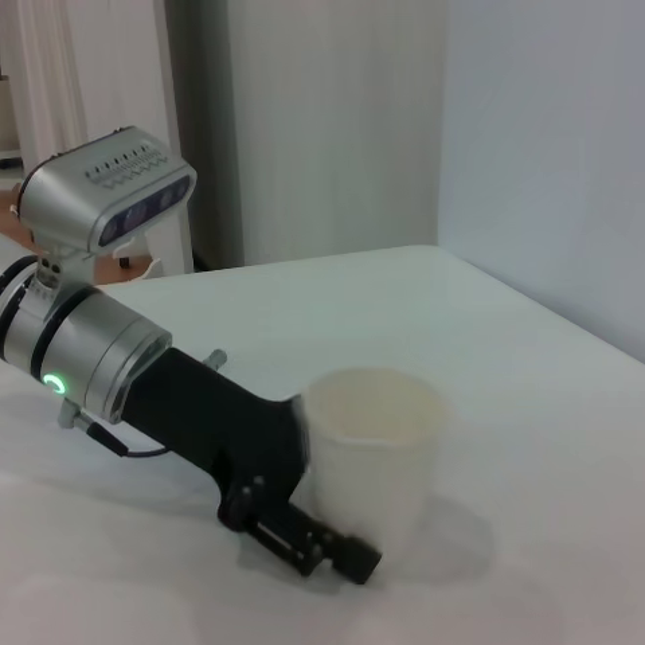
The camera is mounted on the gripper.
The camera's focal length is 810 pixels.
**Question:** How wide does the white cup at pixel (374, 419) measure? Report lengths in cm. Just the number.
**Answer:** 5.7

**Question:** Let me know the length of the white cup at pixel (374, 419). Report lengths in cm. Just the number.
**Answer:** 9.9

